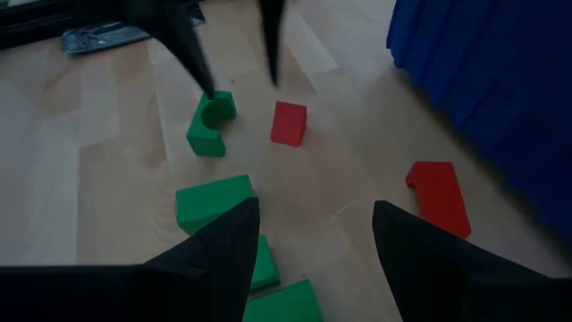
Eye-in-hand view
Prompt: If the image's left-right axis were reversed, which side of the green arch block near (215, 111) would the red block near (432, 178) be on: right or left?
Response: left

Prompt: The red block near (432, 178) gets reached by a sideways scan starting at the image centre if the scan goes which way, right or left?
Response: right

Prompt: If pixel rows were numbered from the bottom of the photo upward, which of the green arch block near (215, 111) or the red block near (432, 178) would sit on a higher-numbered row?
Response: the green arch block

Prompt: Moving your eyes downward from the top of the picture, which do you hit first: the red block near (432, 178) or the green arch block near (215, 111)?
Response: the green arch block

